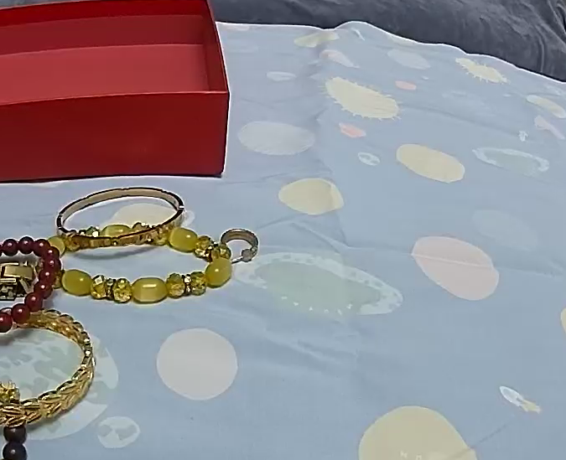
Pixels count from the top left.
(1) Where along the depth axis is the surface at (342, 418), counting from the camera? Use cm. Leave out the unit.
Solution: 17.5
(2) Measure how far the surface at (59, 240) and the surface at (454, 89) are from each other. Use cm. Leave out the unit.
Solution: 39.4
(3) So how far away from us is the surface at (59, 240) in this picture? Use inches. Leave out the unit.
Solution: 8.8
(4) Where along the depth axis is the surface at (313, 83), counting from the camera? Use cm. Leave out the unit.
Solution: 41.5
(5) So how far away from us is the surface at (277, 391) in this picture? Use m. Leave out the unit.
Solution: 0.180
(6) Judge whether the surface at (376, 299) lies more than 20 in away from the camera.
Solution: No
